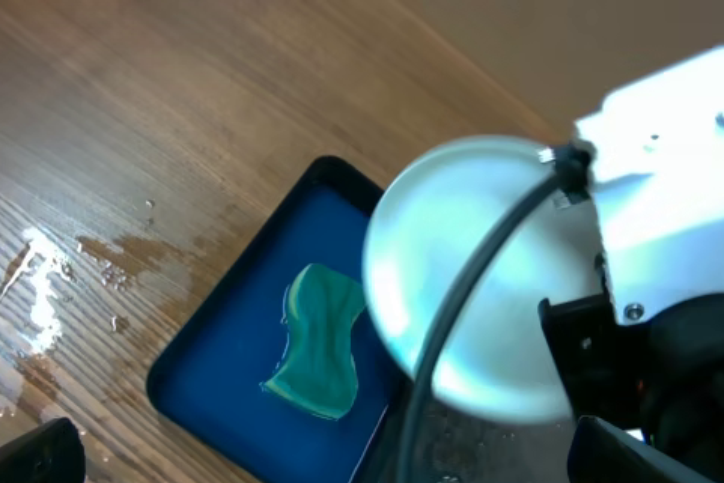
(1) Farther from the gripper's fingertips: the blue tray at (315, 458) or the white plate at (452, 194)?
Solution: blue tray
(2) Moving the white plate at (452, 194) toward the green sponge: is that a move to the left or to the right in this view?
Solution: left
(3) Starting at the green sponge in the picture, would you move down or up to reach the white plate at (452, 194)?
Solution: up
